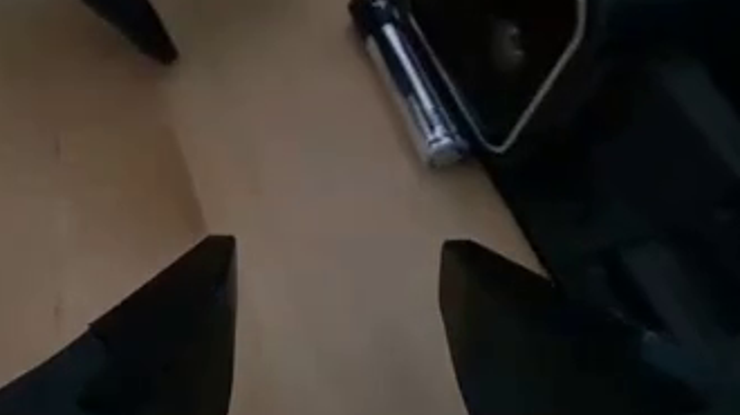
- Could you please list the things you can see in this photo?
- There is a battery, a dark object with a pale angular rim, two dark gripper jaws and a light wooden surface, plus a dark pointed shape at the top left.
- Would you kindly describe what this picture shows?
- It is a dim, slightly blurry view past two dark gripper jaws towards a light wooden surface, where a battery lies beside a dark object with a pale rim.
- To center the gripper on the battery seen at (411, 79), go left or right?
- right
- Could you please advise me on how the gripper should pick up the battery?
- It would be best to close the jaws gently across the battery's sides, taking care not to bump the dark rimmed object right next to it.
- The battery seen at (411, 79): still ahead of the fingertips after they advance 3 cm in the direction they face? (Y/N)
- Y
- Does the hand have to go higher or lower in its camera image to point at the battery seen at (411, 79)?
- up
